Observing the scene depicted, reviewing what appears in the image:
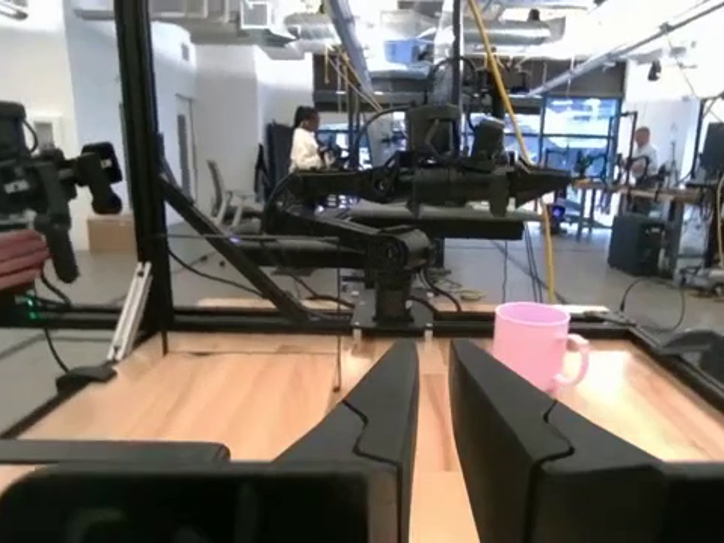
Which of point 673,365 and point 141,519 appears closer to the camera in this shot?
point 141,519

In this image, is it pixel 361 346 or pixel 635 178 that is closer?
pixel 361 346

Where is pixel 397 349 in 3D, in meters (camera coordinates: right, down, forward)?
(0.007, 0.016, 0.099)

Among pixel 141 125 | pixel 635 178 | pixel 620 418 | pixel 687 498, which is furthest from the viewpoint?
pixel 635 178

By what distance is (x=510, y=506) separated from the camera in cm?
6.8

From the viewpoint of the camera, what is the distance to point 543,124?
5261 millimetres

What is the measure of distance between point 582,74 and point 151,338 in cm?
564.9

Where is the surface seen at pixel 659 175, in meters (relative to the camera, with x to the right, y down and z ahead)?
(3.024, -0.972, 4.746)

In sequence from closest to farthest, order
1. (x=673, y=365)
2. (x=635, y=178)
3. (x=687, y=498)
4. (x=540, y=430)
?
(x=687, y=498)
(x=540, y=430)
(x=673, y=365)
(x=635, y=178)

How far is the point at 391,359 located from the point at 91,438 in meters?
0.496

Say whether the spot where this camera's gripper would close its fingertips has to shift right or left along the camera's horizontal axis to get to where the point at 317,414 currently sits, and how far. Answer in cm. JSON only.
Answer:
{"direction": "left", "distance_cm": 5.6}

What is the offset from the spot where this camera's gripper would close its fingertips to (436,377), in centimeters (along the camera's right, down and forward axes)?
(7.8, 11.5, 50.4)

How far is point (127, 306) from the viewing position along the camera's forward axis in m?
0.718

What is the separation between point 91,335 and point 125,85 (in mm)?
394

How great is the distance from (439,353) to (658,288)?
4311mm

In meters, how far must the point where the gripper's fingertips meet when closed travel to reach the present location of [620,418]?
0.500

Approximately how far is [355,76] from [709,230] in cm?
363.4

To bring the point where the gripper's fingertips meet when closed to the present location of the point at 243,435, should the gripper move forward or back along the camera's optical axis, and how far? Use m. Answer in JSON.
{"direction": "forward", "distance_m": 0.291}

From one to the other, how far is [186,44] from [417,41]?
2.433 metres

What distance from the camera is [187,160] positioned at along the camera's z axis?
5.483 m

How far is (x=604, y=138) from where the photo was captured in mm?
5110

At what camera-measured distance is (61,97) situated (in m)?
4.824

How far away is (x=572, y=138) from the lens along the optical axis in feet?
17.102

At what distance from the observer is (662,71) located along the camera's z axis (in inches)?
195.00

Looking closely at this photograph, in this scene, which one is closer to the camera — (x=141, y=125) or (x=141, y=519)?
(x=141, y=519)

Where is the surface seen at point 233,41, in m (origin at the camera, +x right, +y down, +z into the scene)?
(-1.364, -2.453, 5.298)

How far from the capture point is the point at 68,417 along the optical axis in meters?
0.522
